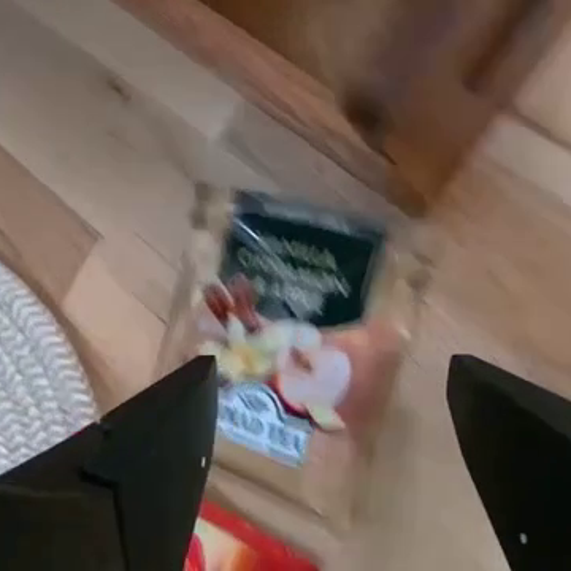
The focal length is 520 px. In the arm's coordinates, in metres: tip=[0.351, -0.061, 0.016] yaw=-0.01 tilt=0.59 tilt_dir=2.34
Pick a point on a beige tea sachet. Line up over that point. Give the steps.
Beige tea sachet: pixel (287, 357)
Going straight down, the gripper lands at: (372, 364)
Offset right in the picture ≈ -0.022 m
Offset up in the picture ≈ 0.001 m
Picture right, in the arm's axes = (cos(yaw), sin(yaw)) = (cos(-0.01), sin(-0.01)) = (1.000, -0.010)
Picture up, in the arm's axes = (-sin(yaw), cos(yaw)) = (0.010, 1.000)
Move = offset right × picture right + offset up × picture up = -0.022 × (1.000, -0.010) + 0.001 × (0.010, 1.000) = (-0.022, 0.001) m
New position = tip + move = (0.351, -0.061) + (-0.022, 0.001) = (0.329, -0.060) m
Distance to move = √((-0.022)² + 0.001²) = 0.022 m
Already lined up (within 0.02 m)? 0.022 ≥ 0.02, so no
